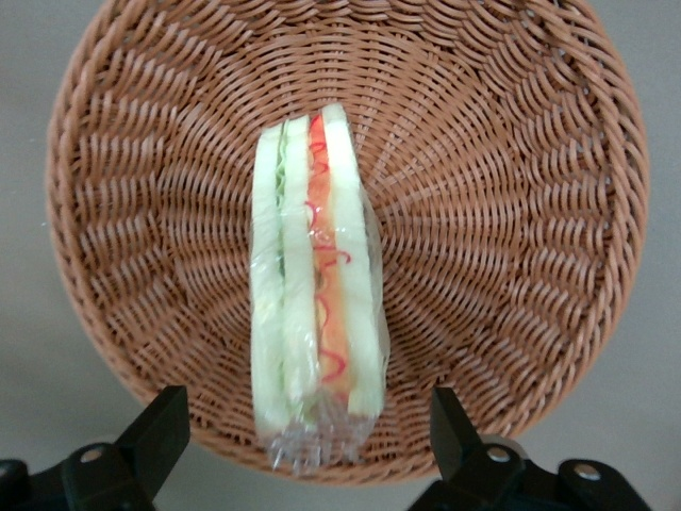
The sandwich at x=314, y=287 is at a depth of 16.1 cm.
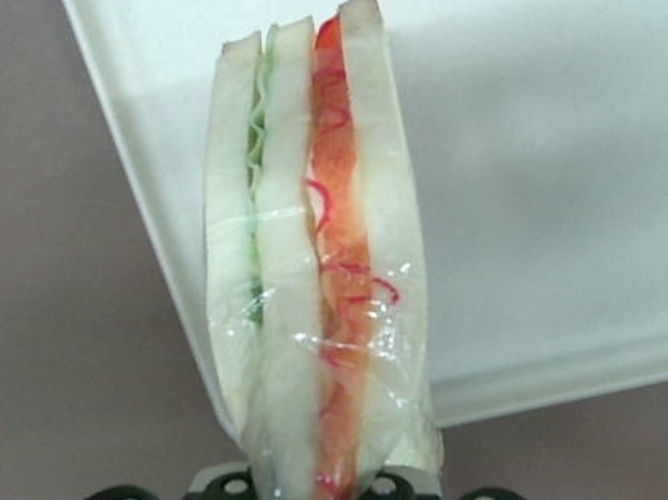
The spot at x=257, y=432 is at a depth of 12.3 cm.
